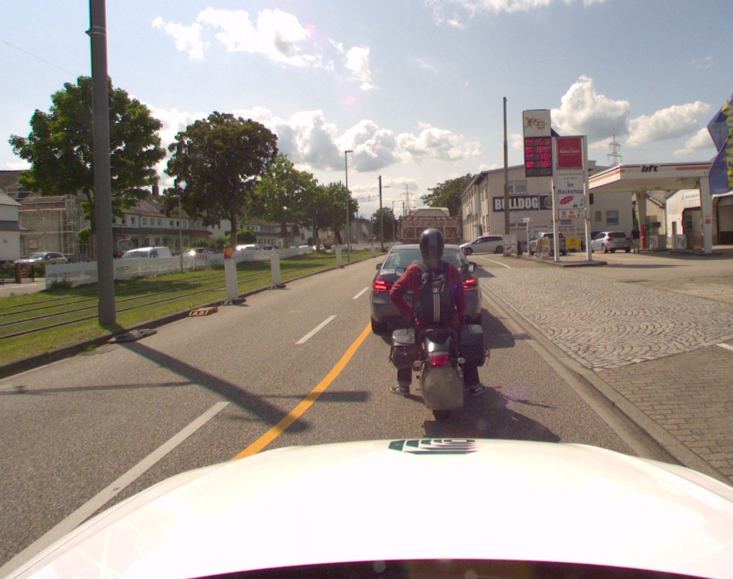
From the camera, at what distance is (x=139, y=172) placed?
26.2m

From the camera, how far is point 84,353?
8.97 meters

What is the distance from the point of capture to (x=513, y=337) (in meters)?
8.13

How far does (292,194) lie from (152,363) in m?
51.9

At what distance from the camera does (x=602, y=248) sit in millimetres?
34670

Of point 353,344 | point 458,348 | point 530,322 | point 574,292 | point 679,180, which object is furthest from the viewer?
point 679,180

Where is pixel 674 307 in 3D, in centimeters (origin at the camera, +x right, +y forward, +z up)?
(577, 934, -34)

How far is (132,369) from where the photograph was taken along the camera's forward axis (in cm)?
742

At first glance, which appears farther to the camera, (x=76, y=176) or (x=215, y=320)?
(x=76, y=176)

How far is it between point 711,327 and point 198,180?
38.6 m

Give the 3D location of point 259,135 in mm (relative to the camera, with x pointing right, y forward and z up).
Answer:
(-7942, 40444, 11636)

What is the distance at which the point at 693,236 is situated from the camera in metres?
27.8

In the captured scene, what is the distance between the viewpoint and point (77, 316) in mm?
14127

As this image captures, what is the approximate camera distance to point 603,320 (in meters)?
8.68

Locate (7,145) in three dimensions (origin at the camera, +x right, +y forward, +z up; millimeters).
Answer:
(-15552, 24644, 6331)

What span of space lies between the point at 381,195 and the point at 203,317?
193 feet

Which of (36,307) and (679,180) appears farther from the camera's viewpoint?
(679,180)

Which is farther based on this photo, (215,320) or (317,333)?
(215,320)

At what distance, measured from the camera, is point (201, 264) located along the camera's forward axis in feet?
118

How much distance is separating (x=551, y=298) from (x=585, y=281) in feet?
13.5

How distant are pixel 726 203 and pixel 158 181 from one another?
39.5 metres

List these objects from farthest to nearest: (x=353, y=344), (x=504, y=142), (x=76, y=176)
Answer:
(x=504, y=142)
(x=76, y=176)
(x=353, y=344)

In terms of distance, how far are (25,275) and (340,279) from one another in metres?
26.6
